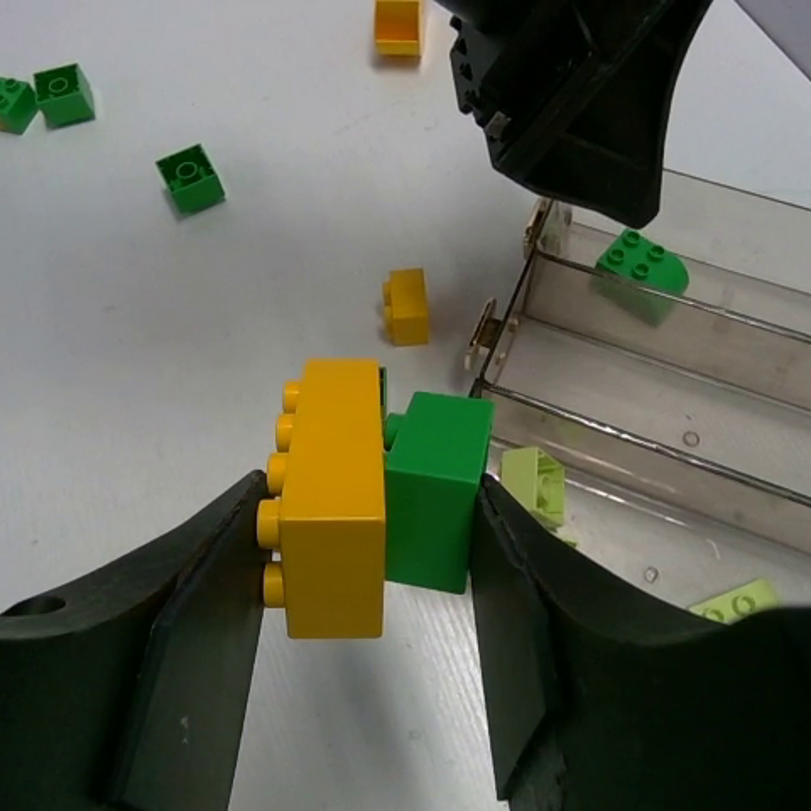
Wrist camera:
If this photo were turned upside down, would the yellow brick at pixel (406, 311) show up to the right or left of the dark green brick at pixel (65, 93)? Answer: left
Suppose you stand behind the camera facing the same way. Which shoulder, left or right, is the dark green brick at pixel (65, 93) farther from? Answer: right
